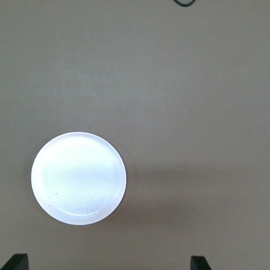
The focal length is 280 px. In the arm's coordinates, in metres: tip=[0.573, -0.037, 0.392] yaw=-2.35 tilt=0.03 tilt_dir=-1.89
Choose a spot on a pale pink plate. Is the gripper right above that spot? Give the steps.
Pale pink plate: pixel (78, 177)
Where the gripper would land: (118, 172)
Offset right in the image: about -0.079 m
Offset up in the image: about -0.012 m
Image right, in the arm's axes = (cos(yaw), sin(yaw)) = (cos(-2.35), sin(-2.35)) = (-0.703, -0.711)
Image up, in the arm's axes = (-sin(yaw), cos(yaw)) = (0.711, -0.703)
Move = offset right * image right + offset up * image up = -0.079 * (-0.703, -0.711) + (-0.012) * (0.711, -0.703) = (0.047, 0.065) m
New position = tip + move = (0.573, -0.037) + (0.047, 0.065) = (0.620, 0.028) m
Length of the move = sqrt(0.047^2 + 0.065^2) = 0.080 m
Lined up (within 0.02 m)? 0.080 >= 0.02, so no
